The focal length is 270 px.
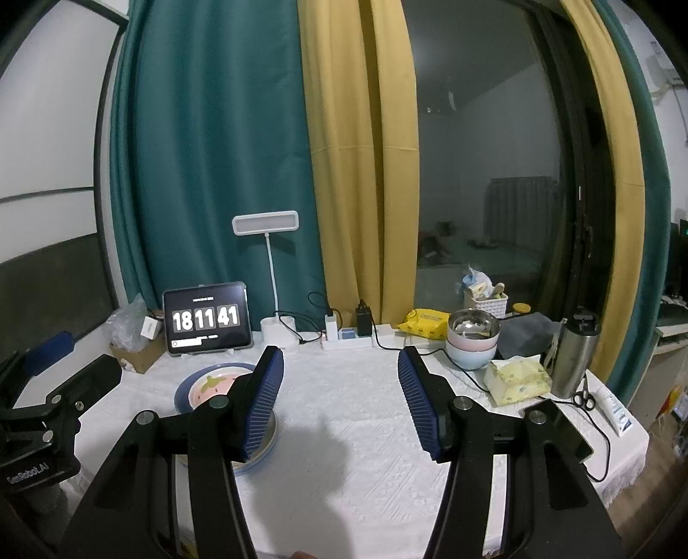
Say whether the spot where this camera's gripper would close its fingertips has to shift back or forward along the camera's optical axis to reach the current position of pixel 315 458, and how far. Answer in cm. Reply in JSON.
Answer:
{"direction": "forward", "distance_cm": 21.1}

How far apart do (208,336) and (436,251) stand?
2.652ft

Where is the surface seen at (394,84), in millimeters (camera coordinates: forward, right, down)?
(473, 120, -447)

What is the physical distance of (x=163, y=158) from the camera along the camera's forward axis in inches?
21.76

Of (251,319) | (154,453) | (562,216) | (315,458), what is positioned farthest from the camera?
(562,216)

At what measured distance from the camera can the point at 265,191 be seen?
0.627 metres

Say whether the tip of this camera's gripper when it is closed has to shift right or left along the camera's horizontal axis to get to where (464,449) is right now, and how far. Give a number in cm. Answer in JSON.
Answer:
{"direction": "right", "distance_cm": 3.3}

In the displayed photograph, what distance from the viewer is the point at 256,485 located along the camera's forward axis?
0.930 ft

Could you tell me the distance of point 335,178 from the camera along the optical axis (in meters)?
0.553

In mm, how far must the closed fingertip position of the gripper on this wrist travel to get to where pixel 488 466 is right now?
90

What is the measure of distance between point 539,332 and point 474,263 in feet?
1.709

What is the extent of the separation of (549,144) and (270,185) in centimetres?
134.5

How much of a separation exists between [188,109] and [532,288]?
165.1cm

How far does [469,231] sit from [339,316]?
63.4cm

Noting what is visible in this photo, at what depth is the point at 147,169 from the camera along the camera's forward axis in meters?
0.549

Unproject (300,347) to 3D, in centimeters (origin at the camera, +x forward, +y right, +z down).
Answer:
(68.1, -10.8, 17.8)

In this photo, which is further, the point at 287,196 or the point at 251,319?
the point at 251,319

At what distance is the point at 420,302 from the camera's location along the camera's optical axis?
934 mm

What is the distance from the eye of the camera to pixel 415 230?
62.4cm

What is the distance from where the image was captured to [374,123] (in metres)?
0.573

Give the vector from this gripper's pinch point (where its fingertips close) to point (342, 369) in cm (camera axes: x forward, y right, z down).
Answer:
(45.2, 0.3, 16.6)

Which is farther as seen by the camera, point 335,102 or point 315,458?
point 335,102

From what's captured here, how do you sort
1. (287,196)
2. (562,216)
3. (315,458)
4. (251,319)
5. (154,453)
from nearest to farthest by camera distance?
1. (154,453)
2. (315,458)
3. (287,196)
4. (251,319)
5. (562,216)

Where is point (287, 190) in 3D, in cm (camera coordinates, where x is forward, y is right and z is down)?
(65.1, -14.1, -23.3)

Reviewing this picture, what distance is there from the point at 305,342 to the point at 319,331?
0.062 metres

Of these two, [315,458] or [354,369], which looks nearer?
[315,458]

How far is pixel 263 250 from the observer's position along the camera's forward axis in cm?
64.8
